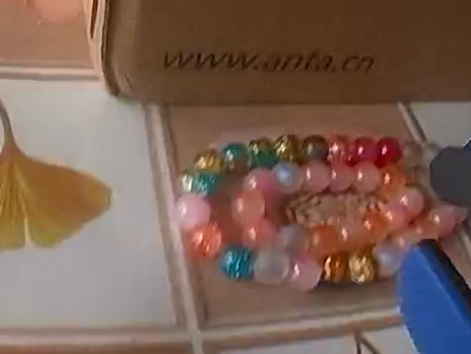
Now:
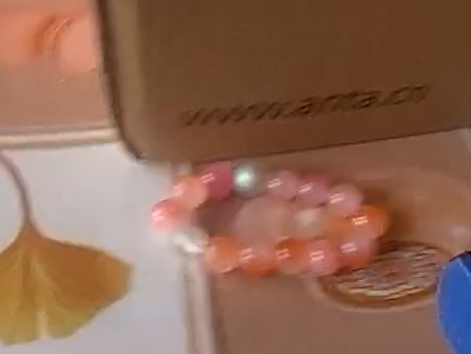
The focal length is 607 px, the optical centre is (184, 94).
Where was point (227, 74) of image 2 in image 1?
[212, 21]
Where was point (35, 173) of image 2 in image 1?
[15, 100]
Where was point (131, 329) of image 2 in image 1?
[113, 243]
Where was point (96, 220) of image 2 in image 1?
[75, 145]
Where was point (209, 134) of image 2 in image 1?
[184, 77]
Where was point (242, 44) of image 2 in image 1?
out of view
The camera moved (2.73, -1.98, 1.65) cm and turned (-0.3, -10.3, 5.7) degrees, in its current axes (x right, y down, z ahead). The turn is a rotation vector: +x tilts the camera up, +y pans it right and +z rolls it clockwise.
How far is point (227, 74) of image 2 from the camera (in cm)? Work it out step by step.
Match in image 1: (212, 21)
Lens distortion: small
Corrected for the turn = (212, 21) rotated by (0.3, 10.3, -5.7) degrees = (316, 8)
Parallax in x = 316 - 227 = 89 px
Pixels from centre = 316 - 184 = 132 px
Depth = (focal length * move right - pixels from centre * move ahead) / parallax = (607 * 2.73 - 132 * 1.65) / 89 = (1657.11 - 217.8) / 89 = 1439.31 / 89 = 16.2 cm
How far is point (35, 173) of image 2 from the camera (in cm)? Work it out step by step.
Match in image 1: (15, 100)
Lens distortion: too large to triangulate
Depth by eye ~ 18.4 cm
